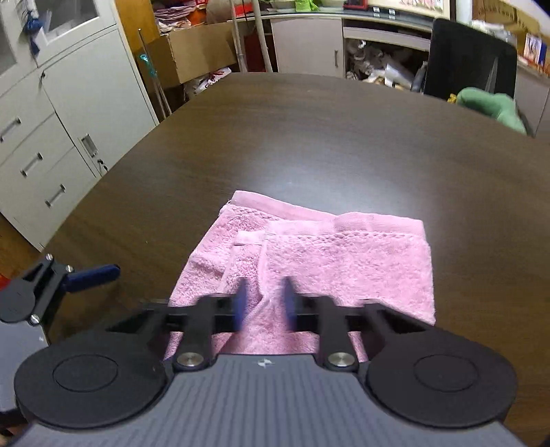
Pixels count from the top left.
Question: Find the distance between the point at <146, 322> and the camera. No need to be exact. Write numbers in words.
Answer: Seven centimetres.

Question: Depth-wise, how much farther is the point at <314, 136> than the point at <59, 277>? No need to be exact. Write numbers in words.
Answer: Eighteen centimetres.

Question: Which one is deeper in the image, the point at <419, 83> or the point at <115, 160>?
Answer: The point at <115, 160>.

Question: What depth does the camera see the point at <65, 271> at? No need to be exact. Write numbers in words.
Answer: Seventeen centimetres.

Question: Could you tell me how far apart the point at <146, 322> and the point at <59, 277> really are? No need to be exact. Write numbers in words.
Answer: Sixteen centimetres.

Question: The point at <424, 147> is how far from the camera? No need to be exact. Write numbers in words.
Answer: Thirty centimetres.

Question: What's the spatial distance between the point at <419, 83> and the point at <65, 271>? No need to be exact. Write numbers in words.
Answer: One hundred fourteen centimetres.

